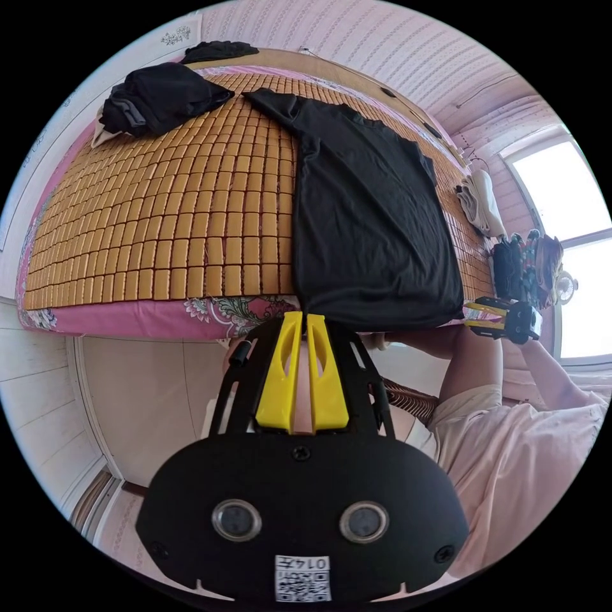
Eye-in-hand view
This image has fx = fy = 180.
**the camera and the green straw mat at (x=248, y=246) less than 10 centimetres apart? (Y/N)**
No green straw mat visible

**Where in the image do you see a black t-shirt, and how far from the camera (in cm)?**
(x=366, y=210), 31 centimetres

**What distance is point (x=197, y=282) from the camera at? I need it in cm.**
21

